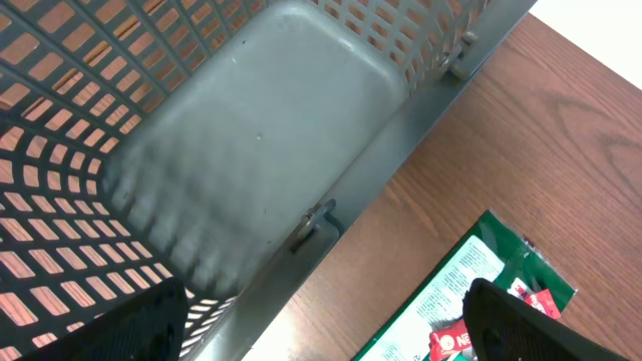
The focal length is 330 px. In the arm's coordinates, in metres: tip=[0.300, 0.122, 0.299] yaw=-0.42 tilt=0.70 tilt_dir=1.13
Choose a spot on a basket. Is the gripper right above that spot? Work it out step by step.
Basket: at (197, 165)
Spot straight below the gripper: (314, 269)
Gap right in the image: about -0.151 m
Gap up in the image: about 0.124 m
Image right, in the arm's axes = (cos(yaw), sin(yaw)) = (cos(-0.42), sin(-0.42)) = (0.913, -0.408)
Image up, in the arm's axes = (-sin(yaw), cos(yaw)) = (0.408, 0.913)
Move = gap right * image right + gap up * image up = -0.151 * (0.913, -0.408) + 0.124 * (0.408, 0.913) = (-0.087, 0.175) m
Goal = tip + move = (0.300, 0.122) + (-0.087, 0.175) = (0.213, 0.297) m
Distance to move = sqrt((-0.087)^2 + 0.175^2) = 0.195 m
Lined up (within 0.02 m)? 0.195 >= 0.02, so no
